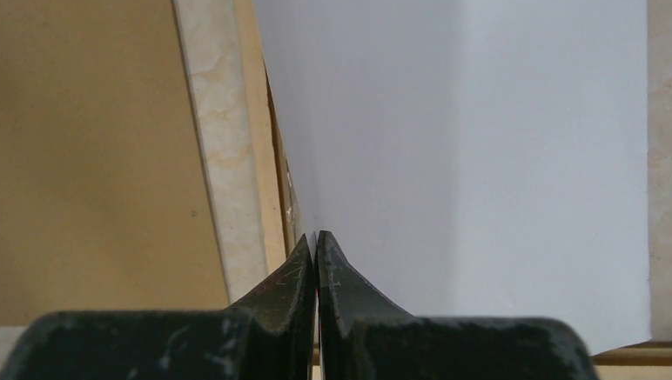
the depth at the backing board located at (73,150), in centimeters? Digits only.
27.1

Is the white sheet located at (480,150) nearer than 60 cm to the camera or not? Return a boolean.
true

I'd like to know the distance between the white sheet located at (480,150) and the backing board located at (73,150). Answer in centimeters. Digits only.
29.1

Find the depth of the frame rail located at (251,81). Answer in centimeters. Digits only.
24.9

